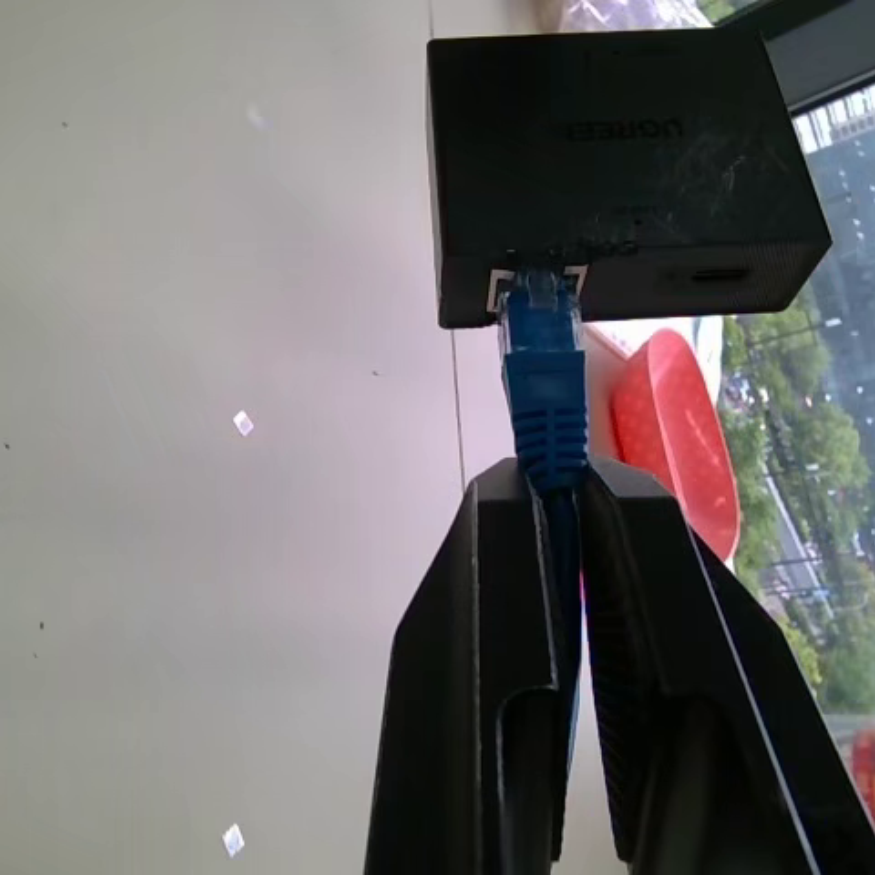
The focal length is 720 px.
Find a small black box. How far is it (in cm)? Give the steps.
Position in the image: (633, 159)
Opposite edges: (432, 184), (805, 165)
Apparent span = sqrt((805 - 432)^2 + (184 - 165)^2) = 373 px
Real span: about 5.5 cm
Depth = focal length * real span / apparent span = 720 * 5.5 / 373 = 10.6 cm
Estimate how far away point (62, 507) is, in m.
0.16
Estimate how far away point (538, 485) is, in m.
0.09
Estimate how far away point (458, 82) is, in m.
0.11
